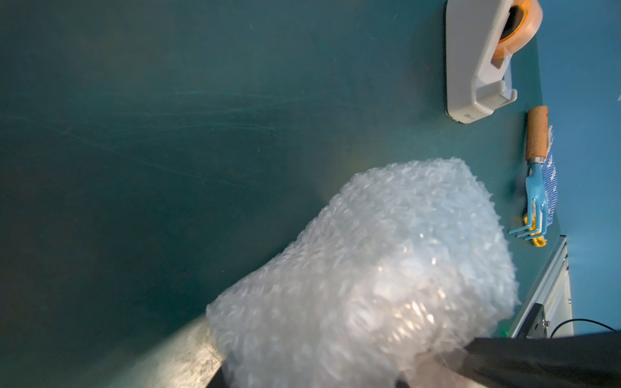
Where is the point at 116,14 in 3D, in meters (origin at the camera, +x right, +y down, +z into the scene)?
(-0.081, -0.074, 0.092)

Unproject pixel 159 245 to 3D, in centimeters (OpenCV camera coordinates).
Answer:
(-6.9, 2.0, 10.1)

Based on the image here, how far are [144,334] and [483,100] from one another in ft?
0.972

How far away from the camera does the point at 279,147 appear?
5.10 inches

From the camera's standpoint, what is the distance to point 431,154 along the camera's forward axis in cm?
20.7

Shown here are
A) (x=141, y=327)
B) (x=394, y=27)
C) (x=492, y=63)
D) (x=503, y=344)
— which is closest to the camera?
(x=503, y=344)

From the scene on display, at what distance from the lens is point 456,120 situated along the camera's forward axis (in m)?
0.226

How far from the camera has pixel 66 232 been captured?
8.6cm

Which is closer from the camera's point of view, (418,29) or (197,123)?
(197,123)

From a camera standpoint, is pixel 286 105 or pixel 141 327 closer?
pixel 141 327

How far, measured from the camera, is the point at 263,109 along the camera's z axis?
0.124 m

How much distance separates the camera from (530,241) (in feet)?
1.165

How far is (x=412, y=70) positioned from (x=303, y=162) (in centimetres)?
13.8

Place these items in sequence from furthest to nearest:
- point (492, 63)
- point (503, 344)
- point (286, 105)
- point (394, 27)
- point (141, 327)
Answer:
point (492, 63) > point (394, 27) > point (286, 105) > point (141, 327) > point (503, 344)

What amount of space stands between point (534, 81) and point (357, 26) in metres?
0.374

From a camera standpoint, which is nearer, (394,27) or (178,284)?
(178,284)

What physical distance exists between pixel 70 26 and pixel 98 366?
0.426 ft

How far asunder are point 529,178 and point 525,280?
16.4 centimetres

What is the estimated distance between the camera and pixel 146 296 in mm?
99

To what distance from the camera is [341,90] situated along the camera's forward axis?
15.1 centimetres

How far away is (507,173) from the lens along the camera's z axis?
0.298m

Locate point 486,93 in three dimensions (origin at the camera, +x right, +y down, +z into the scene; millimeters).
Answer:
(165, -92, 200)

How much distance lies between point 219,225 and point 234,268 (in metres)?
0.024
